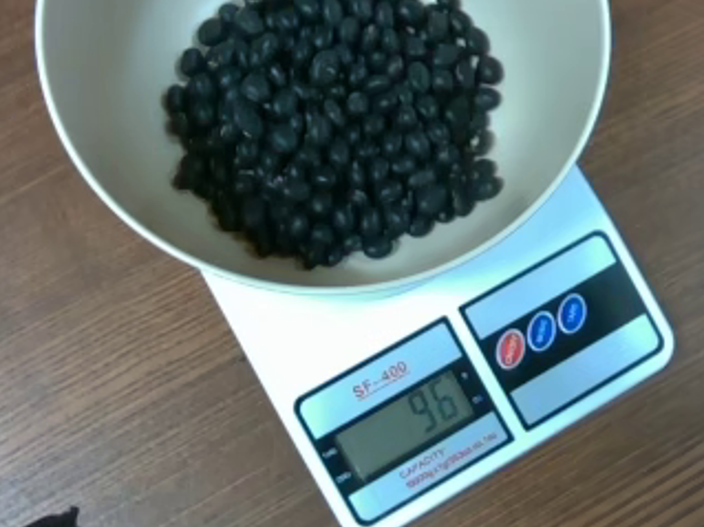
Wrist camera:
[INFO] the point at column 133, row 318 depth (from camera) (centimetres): 30.5
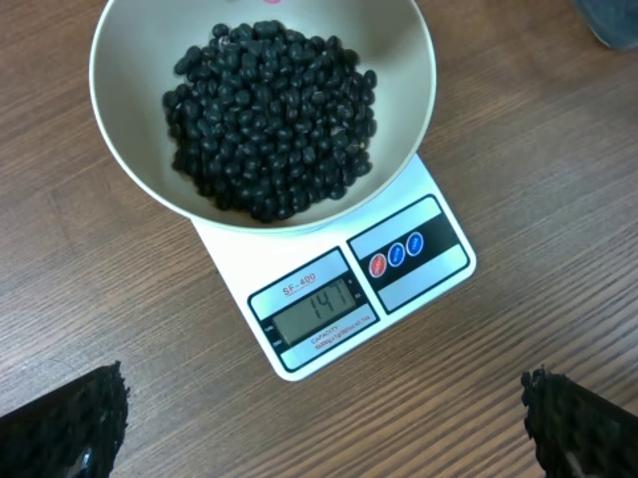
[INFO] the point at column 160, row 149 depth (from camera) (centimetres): 25.2
